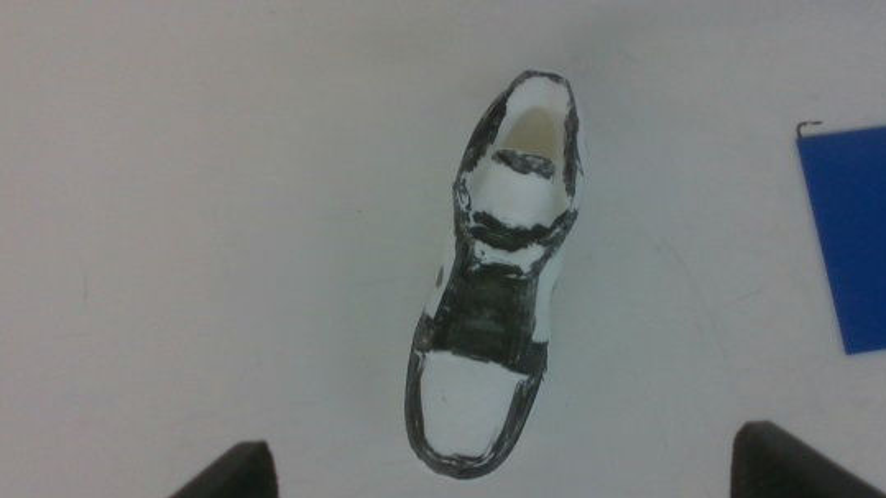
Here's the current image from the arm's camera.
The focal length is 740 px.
What's the end-to-end length of the shoe at [480, 336]?
=> 0.154 metres
Find the true width of the shoe at [480, 336].
=> 0.041 metres
